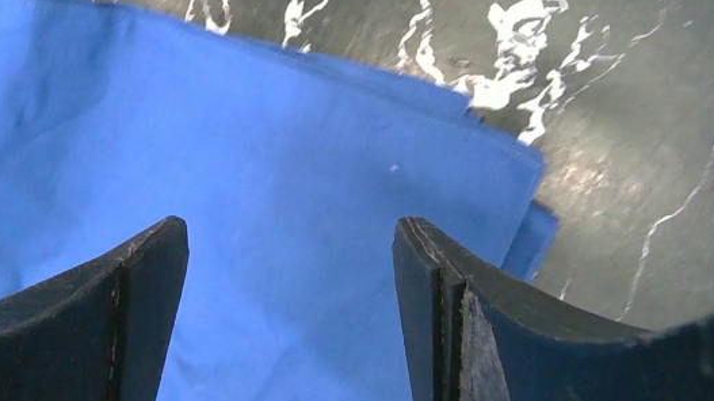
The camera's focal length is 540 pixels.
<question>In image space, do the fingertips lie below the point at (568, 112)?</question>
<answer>Yes.</answer>
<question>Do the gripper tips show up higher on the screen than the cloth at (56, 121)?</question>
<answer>No.</answer>
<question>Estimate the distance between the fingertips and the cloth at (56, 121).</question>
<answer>About 16.1 centimetres.</answer>
